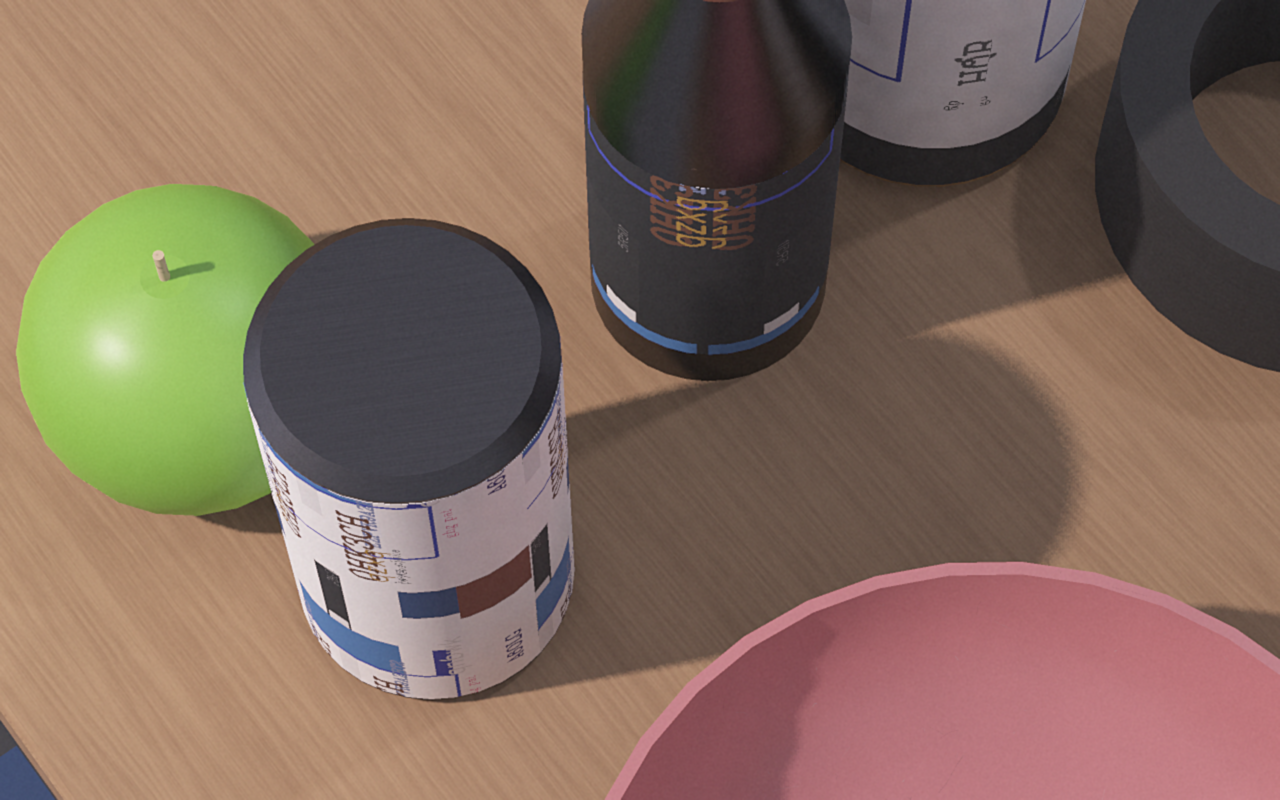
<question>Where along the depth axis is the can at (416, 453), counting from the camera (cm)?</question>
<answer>62.4</answer>
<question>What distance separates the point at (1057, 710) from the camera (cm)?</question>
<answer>71.0</answer>
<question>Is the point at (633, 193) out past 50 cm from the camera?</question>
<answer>yep</answer>
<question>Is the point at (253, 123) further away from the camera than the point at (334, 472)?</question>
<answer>yep</answer>
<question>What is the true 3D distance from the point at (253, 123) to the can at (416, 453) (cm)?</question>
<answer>20.2</answer>
